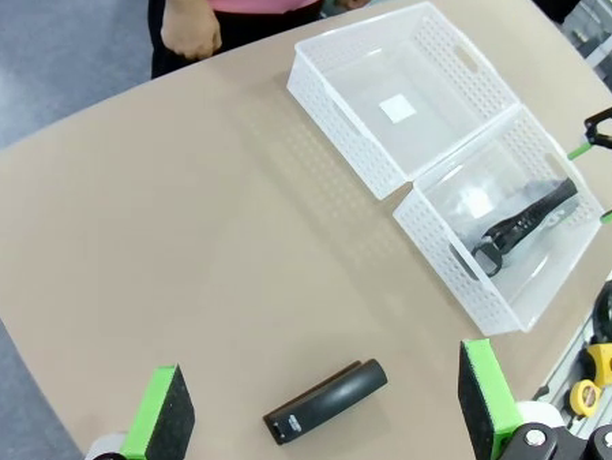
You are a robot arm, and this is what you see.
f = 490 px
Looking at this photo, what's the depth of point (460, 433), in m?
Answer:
0.516 m
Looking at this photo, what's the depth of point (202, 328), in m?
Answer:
0.469 m
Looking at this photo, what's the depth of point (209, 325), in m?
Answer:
0.472 m
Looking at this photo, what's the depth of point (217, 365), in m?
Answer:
0.459 m
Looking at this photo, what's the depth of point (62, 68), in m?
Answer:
1.547 m
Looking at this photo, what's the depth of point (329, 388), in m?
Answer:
0.445 m
